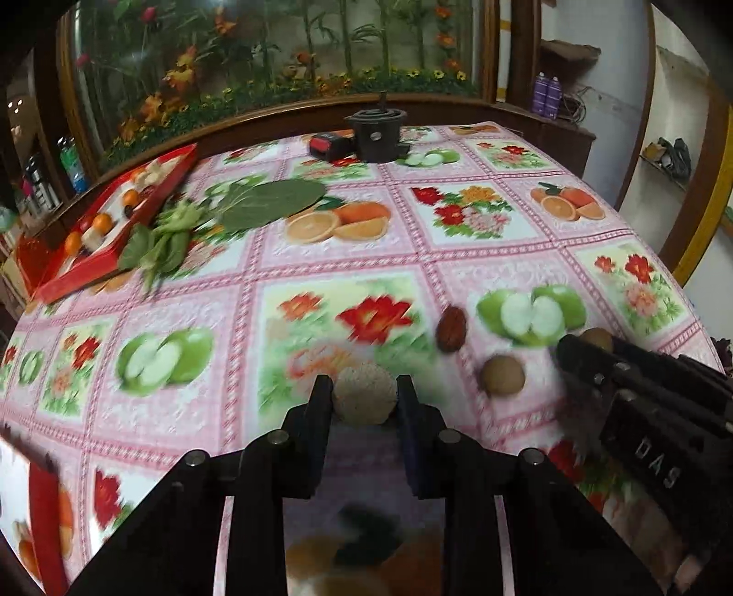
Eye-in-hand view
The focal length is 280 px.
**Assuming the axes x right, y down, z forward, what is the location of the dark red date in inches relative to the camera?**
(1.7, 0.4, 5.4)

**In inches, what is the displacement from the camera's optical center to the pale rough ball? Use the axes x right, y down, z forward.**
(0.0, 1.4, 4.3)

